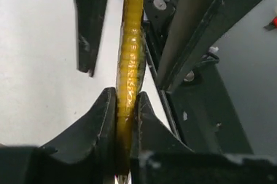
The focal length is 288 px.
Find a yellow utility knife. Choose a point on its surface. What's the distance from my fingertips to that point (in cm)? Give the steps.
Where the fingertips would meet: at (125, 97), depth: about 14.9 cm
Yellow utility knife: at (133, 32), depth: about 13.2 cm
Forward = object depth - fingertip depth = 13.2 - 14.9 = -1.7 cm
Right of the fingertips: about 0.4 cm
Down from the fingertips: about -3.2 cm
Distance = sqrt(forward^2 + right^2 + down^2) = sqrt((-1.7)^2 + 0.4^2 + (-3.2)^2) = 3.6 cm
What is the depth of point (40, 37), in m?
0.445
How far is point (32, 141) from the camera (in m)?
0.364
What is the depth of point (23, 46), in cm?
42.5
